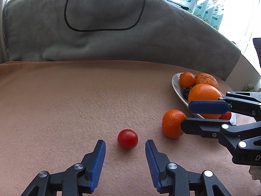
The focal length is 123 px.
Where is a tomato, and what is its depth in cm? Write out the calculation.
Pixel: (127, 142)
Edge pixels: (120, 131), (135, 147)
Apparent size = √((135 − 120)² + (147 − 131)²) = 22 px
Actual size ≈ 2.6 cm
Distance from the camera = focal length × actual size / apparent size = 123 × 2.6 / 22 = 14.5 cm
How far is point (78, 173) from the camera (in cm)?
7.0
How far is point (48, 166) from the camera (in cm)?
10.9
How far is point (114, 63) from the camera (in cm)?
27.2
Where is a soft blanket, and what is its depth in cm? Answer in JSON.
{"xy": [48, 108], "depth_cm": 16.2}
